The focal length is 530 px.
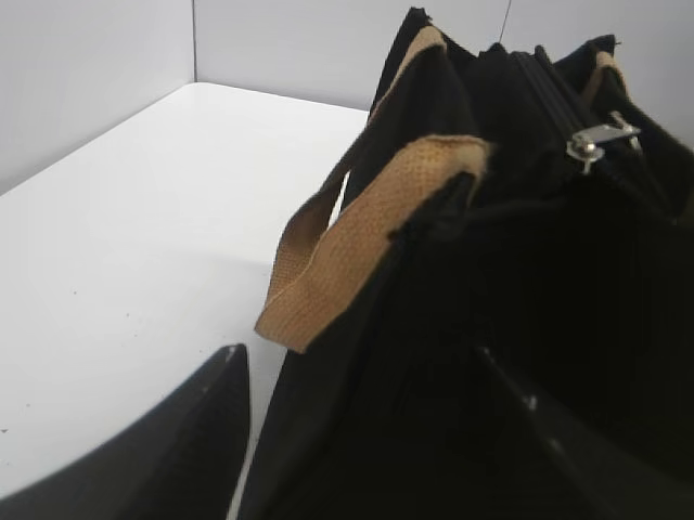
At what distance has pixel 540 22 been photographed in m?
0.60

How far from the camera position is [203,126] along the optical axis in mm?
573

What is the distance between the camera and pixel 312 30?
24.22 inches

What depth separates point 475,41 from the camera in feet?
2.05

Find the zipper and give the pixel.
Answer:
(542, 88)

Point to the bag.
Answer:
(521, 282)

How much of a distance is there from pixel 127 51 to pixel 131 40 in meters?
0.01

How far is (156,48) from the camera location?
577mm

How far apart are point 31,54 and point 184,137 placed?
5.99 inches

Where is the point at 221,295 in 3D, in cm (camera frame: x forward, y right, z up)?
(34.4, -8.1, -3.4)

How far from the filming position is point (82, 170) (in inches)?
18.47

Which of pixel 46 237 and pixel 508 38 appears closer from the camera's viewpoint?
pixel 46 237

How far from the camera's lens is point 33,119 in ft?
1.43

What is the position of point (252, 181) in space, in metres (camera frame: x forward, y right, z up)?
(0.475, -0.085, 0.054)

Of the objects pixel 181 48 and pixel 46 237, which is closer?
pixel 46 237

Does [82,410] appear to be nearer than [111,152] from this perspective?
Yes

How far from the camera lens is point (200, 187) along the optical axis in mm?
460

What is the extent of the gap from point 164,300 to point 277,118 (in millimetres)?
321

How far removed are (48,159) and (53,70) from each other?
75mm
